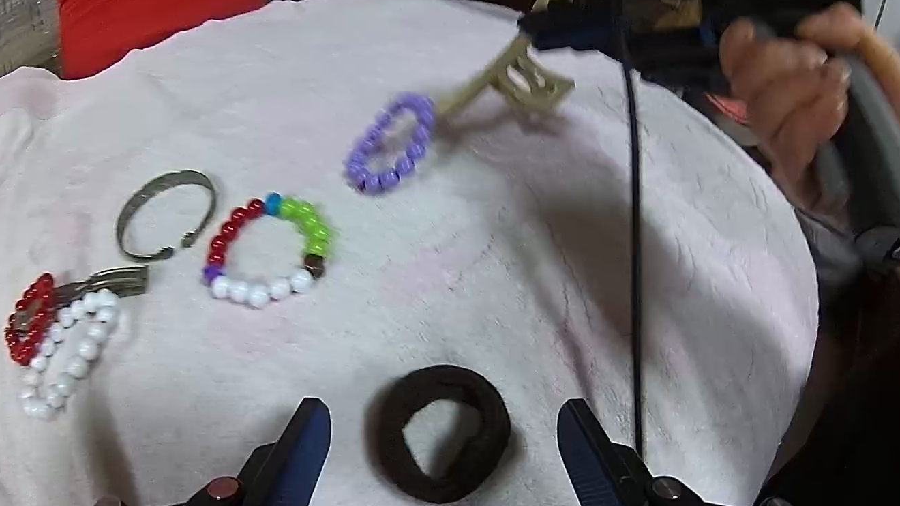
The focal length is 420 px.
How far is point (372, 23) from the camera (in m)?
0.382
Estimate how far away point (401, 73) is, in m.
0.285
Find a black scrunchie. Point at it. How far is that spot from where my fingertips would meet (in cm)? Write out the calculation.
Where the fingertips would meet: pixel (438, 405), depth ~ 13.1 cm
Black scrunchie: pixel (442, 382), depth ~ 13.4 cm
Forward = object depth - fingertip depth = 13.4 - 13.1 = 0.3 cm
Right of the fingertips ~ 0.1 cm
Down from the fingertips ~ -0.7 cm
Distance = sqrt(forward**2 + right**2 + down**2) = sqrt(0.3**2 + 0.1**2 + (-0.7)**2) = 0.8 cm
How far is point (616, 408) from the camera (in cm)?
13.5
